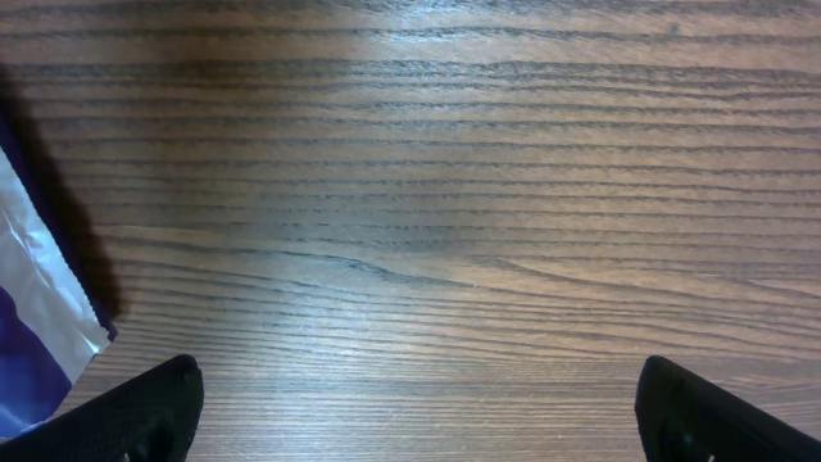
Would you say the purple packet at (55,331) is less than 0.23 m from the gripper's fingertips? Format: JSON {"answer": true}
